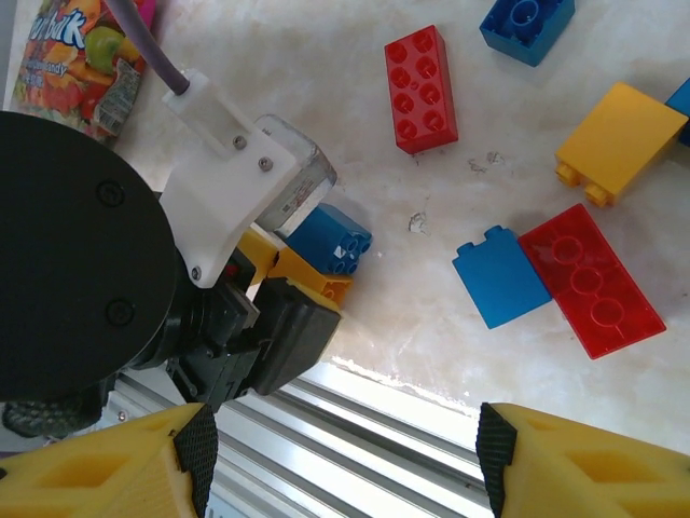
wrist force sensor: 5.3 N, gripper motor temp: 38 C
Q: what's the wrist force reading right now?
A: 5.3 N
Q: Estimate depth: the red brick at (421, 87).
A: ~23.8 centimeters.
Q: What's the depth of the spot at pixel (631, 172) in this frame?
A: ~17.5 centimeters.
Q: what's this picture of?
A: A wrist-camera view of a robot workspace with colourful toy bricks scattered on a pale surface and another black robot gripper on the left.
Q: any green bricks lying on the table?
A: No, none are green.
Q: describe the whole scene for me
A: Red, blue and yellow toy bricks are scattered over a pale, slightly marked surface, with a colourful candy bag in the top left corner. A black robot arm with a white camera mount reaches in from the left, near a blue and a yellow brick. Yellow gripper fingers with black pads show at the bottom, in front of metal rails.
